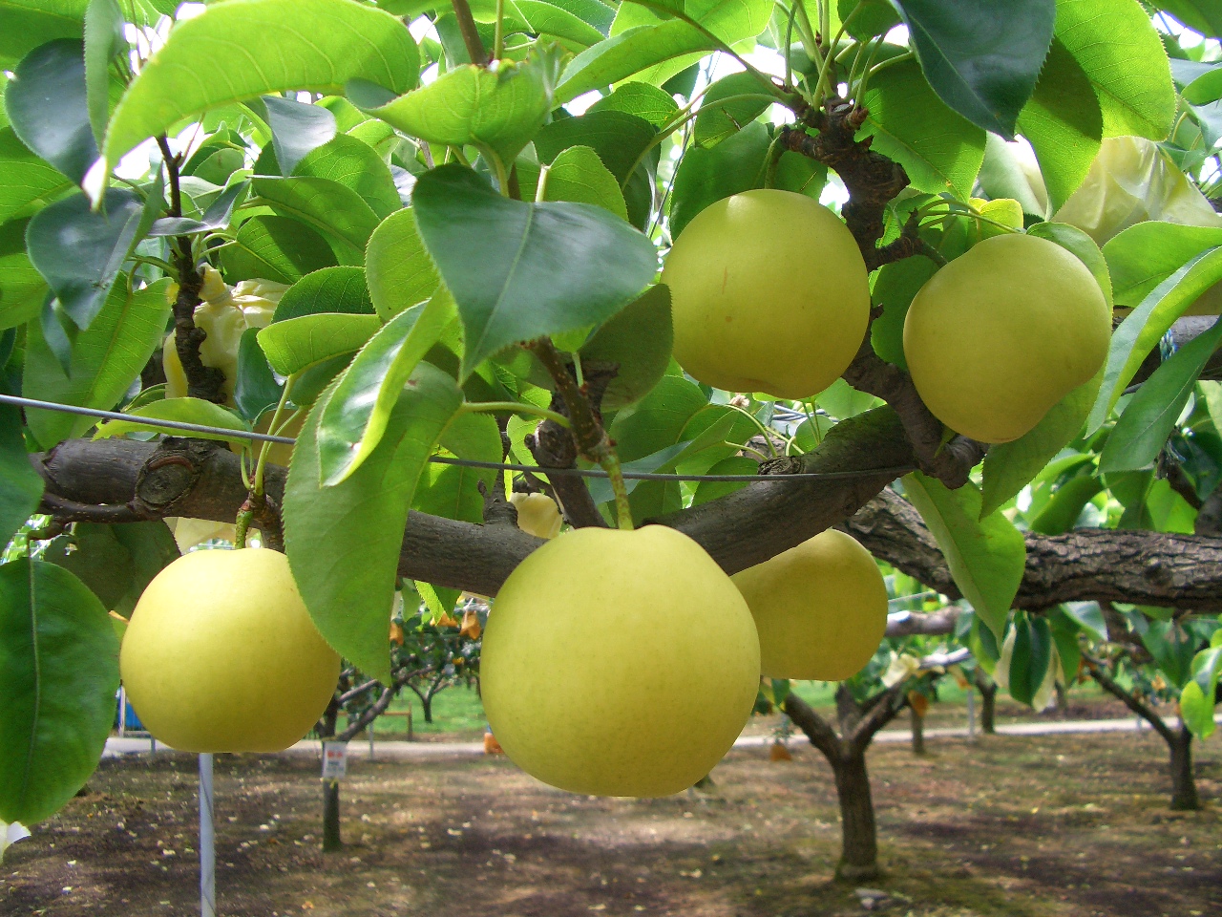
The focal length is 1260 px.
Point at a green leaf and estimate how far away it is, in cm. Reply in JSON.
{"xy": [362, 522], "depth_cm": 44.2}
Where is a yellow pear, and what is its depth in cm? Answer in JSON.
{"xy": [620, 663], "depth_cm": 40.1}
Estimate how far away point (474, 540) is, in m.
0.601
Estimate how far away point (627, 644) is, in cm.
40.2
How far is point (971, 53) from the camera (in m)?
0.446
